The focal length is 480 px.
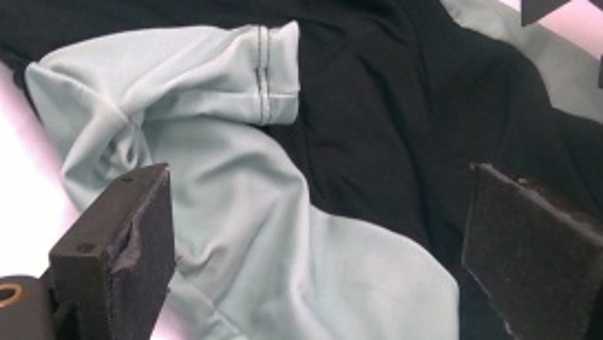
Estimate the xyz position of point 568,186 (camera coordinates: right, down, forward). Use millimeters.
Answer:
(144, 9, 268)

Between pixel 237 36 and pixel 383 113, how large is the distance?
8.9cm

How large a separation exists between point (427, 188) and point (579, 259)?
0.14m

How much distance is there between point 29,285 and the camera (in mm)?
69

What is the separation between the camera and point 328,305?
16.4cm

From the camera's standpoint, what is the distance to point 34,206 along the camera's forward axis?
16.7 centimetres

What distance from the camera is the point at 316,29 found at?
10.11 inches

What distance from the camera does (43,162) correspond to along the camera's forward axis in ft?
0.58

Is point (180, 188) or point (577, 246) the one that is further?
point (180, 188)

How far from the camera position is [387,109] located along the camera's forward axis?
0.774 feet

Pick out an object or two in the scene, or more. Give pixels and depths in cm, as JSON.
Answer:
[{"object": "folded mint sleeve", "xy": [246, 82], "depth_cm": 16.4}]

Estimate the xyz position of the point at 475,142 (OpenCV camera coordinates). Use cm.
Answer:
(9.1, -1.4, 25.7)

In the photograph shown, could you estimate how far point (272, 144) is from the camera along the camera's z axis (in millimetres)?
176

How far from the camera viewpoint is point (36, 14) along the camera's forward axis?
0.19m

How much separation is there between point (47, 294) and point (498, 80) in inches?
10.74

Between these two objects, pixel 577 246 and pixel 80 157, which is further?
pixel 80 157

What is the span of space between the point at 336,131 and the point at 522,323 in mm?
141
